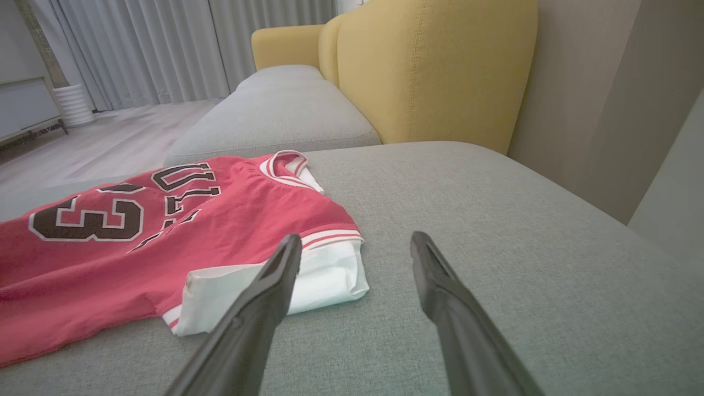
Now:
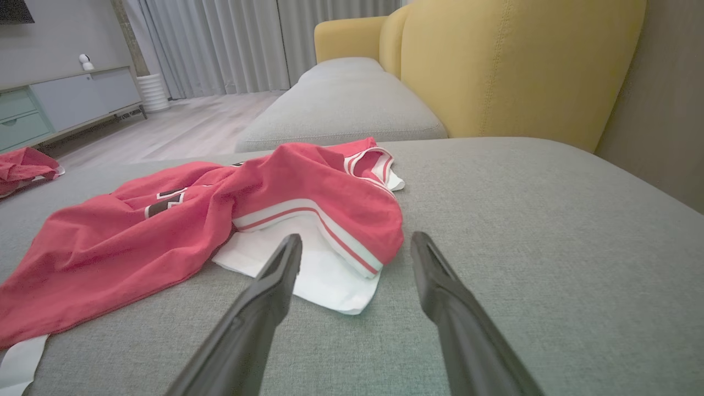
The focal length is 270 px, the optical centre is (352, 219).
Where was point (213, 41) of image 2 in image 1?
[141, 48]
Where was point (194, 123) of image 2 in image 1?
[123, 136]
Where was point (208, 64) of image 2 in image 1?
[137, 72]
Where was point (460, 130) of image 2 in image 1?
[390, 136]
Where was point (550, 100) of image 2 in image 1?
[464, 106]
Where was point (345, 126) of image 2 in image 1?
[280, 136]
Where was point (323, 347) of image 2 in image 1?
hidden
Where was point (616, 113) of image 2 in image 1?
[522, 114]
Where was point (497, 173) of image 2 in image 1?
[411, 177]
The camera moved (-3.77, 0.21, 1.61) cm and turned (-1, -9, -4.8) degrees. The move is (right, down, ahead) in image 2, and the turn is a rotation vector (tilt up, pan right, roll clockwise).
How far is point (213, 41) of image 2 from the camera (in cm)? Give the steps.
Match in image 1: (141, 48)
Lens distortion: too large to triangulate
Depth by eye ≈ 328.2 cm
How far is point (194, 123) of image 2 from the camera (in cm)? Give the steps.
Match in image 1: (123, 136)
Lens distortion: small
Without the rotation = (123, 136) rotated by (1, 9, 4.8) degrees = (194, 125)
Shift in y = 125 − 123 = 2 px, too small to triangulate
Depth by eye ≈ 237.4 cm
